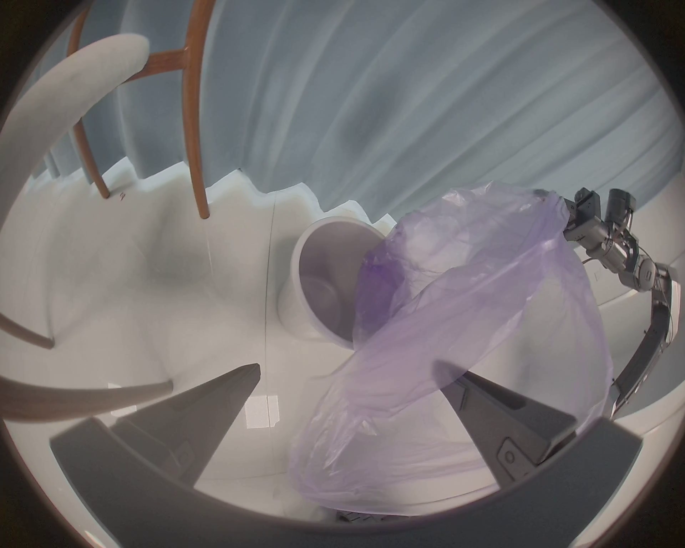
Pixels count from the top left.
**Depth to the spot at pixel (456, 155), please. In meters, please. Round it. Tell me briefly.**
It's 0.40 metres away.

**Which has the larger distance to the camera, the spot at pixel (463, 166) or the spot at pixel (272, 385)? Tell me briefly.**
The spot at pixel (463, 166) lies farther out.

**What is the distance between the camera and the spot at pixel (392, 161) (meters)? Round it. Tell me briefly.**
That's 0.52 metres.

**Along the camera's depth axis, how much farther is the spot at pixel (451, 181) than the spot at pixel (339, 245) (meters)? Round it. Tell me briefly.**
Around 0.16 metres, I think.

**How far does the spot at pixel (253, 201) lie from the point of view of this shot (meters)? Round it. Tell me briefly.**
Around 0.51 metres.

